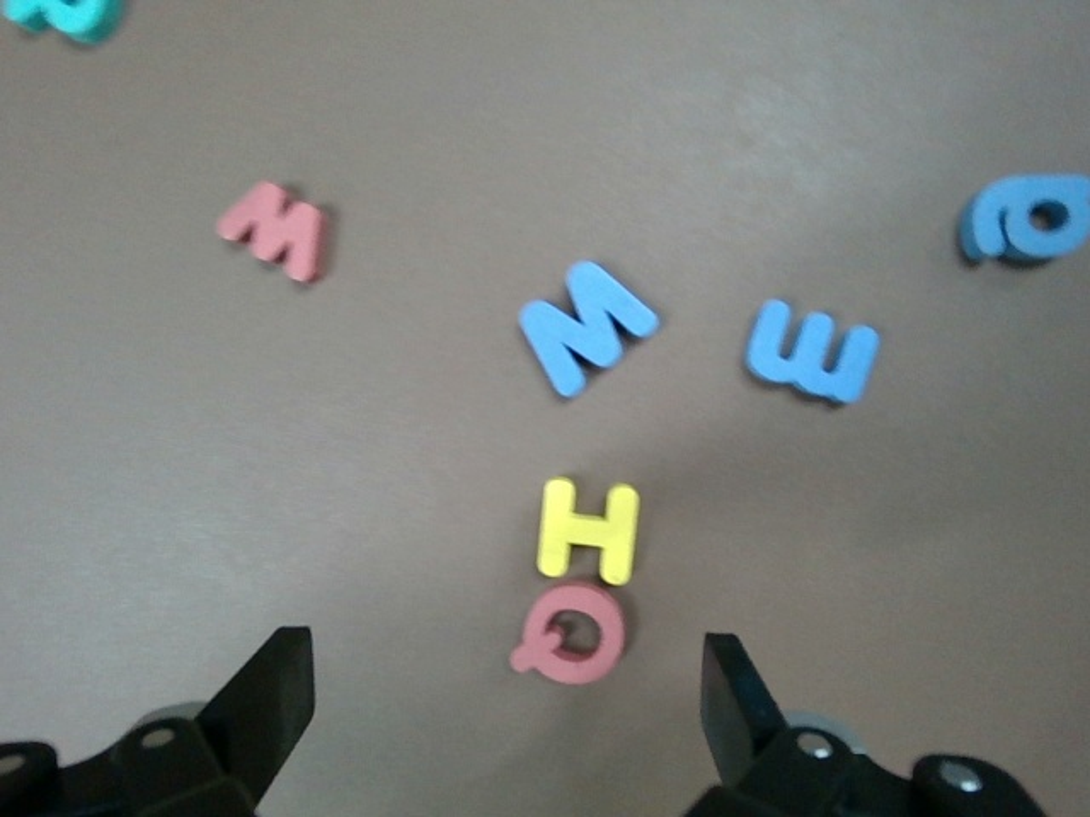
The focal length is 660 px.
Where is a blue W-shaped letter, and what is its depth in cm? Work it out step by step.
Position in the image: (603, 302)
Opposite edges: (538, 360), (625, 289)
Apparent span = sqrt((625 - 538)^2 + (360 - 289)^2) = 112 px
True span ≈ 3.5 cm
Distance = focal length * true span / apparent span = 660 * 3.5 / 112 = 20.6 cm
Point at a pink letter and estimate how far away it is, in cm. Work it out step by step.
Position in the image: (542, 654)
Opposite edges: (559, 682), (585, 583)
Apparent span = sqrt((585 - 559)^2 + (682 - 583)^2) = 102 px
True span ≈ 3.4 cm
Distance = focal length * true span / apparent span = 660 * 3.4 / 102 = 22.0 cm
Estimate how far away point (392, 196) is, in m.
0.219
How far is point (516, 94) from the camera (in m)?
0.214
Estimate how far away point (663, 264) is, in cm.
21.2
